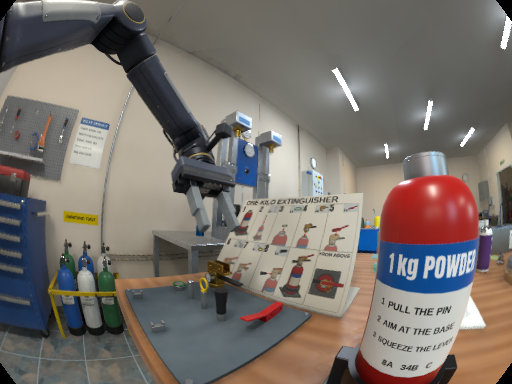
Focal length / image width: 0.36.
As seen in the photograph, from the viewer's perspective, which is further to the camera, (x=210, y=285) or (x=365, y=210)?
(x=365, y=210)

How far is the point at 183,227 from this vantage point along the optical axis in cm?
176.2

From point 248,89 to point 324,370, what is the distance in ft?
10.235

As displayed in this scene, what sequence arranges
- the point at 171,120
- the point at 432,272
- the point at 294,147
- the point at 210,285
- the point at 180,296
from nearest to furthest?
the point at 432,272 → the point at 171,120 → the point at 180,296 → the point at 210,285 → the point at 294,147

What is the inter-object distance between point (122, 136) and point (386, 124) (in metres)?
4.507

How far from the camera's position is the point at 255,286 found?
0.432m

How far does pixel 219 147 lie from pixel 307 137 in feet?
10.171

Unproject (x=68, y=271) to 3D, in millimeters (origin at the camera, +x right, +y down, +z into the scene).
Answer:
(-1269, 538, 703)

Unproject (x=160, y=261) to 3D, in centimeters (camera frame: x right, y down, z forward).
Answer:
(-91.7, 66.7, 153.2)

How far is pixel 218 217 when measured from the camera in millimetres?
1417

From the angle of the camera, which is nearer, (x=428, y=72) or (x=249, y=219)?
(x=249, y=219)

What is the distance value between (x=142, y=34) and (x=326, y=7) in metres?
2.007

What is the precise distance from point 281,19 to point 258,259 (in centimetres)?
219.7

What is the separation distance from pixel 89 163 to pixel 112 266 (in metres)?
0.869

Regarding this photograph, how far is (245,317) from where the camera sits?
242 mm

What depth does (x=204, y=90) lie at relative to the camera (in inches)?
79.65

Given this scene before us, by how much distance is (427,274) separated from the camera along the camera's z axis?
0.220 ft

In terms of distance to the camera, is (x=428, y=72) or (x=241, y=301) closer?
(x=241, y=301)

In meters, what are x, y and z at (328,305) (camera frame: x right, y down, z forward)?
(0.145, 0.227, 0.303)

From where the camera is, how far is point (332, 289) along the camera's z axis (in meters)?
0.321

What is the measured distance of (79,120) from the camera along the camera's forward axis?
98.9 centimetres

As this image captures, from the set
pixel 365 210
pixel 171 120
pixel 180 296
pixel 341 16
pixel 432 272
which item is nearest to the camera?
pixel 432 272

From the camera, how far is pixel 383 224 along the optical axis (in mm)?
113
